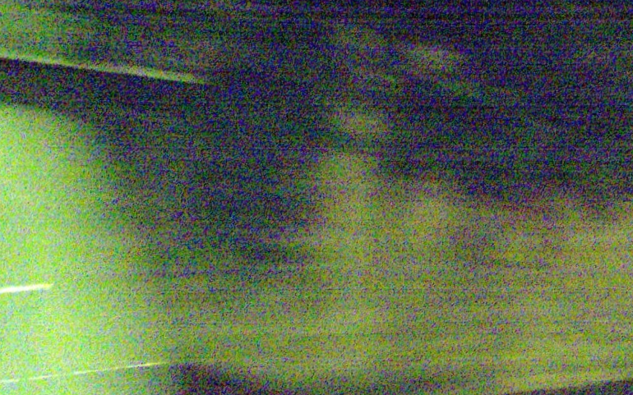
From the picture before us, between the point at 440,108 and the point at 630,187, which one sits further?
the point at 630,187

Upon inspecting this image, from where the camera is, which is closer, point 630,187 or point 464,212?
point 464,212

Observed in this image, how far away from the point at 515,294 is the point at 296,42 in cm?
287

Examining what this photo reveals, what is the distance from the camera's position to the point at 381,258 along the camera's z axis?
6664 mm

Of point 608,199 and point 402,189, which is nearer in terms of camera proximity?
point 402,189

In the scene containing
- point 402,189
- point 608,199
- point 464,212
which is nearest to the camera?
point 402,189

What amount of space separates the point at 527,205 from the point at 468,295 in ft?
3.46

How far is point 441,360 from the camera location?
6848mm

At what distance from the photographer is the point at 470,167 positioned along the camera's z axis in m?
6.74

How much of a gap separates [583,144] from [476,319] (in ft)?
6.23

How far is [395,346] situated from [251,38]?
8.41 feet

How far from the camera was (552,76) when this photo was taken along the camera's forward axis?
6815 millimetres

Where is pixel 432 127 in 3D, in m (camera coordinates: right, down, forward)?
(0.98, -0.57, 6.84)

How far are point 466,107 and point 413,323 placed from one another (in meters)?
1.84

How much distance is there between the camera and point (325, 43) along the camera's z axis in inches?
249

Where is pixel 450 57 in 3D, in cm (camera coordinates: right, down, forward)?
(119, -121, 722)

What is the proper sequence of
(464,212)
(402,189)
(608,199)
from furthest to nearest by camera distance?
(608,199) → (464,212) → (402,189)

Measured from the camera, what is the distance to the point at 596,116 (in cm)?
780

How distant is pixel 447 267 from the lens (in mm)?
6934

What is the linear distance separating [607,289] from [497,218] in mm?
1586

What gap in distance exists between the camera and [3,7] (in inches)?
223

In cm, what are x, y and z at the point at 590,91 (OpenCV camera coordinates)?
(260, -99, 751)

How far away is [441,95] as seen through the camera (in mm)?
6673
